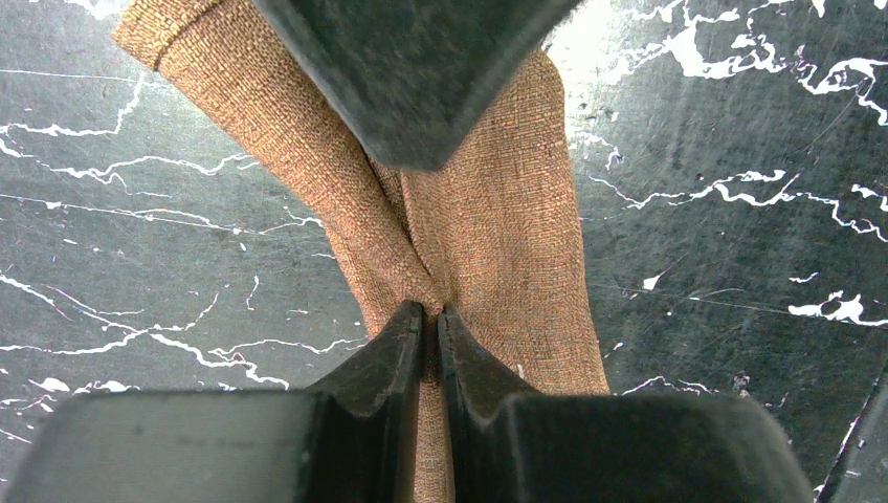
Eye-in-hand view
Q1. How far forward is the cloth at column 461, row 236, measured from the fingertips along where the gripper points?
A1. Approximately 0.007 m.

